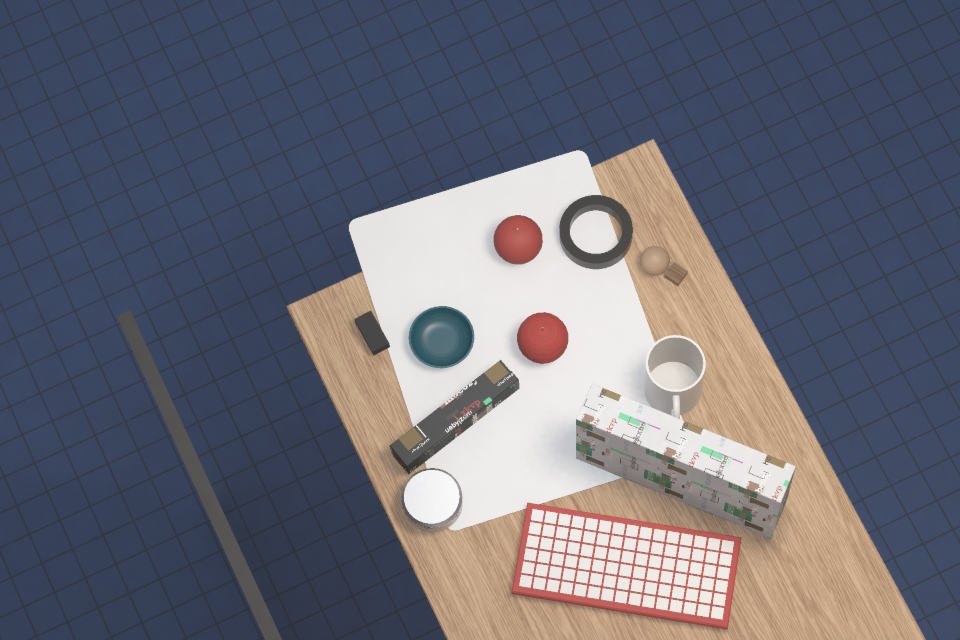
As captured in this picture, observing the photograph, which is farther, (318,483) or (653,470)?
(318,483)

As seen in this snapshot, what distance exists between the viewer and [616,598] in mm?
3769

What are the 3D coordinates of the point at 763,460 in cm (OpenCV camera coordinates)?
(37.7, 18.7, 365.0)

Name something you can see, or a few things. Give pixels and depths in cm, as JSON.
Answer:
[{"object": "block", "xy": [372, 333], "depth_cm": 390.7}, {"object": "ball", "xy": [654, 260], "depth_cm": 390.7}]

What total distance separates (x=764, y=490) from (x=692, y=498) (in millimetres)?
175

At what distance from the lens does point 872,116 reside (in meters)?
4.801

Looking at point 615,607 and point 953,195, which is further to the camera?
point 953,195

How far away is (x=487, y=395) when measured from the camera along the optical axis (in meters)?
3.845

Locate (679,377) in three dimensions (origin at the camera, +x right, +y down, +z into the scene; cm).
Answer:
(28.2, 8.1, 388.5)

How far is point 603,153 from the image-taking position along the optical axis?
188.74 inches

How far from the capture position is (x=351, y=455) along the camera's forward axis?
4626 millimetres

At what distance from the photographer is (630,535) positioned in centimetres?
379.8

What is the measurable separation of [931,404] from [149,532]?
4.367 feet

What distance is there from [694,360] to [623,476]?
0.191 m

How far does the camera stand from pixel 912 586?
4521mm

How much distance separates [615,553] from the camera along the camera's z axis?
3790 millimetres

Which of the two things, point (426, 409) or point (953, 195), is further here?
point (953, 195)

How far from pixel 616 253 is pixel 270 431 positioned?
94.7cm
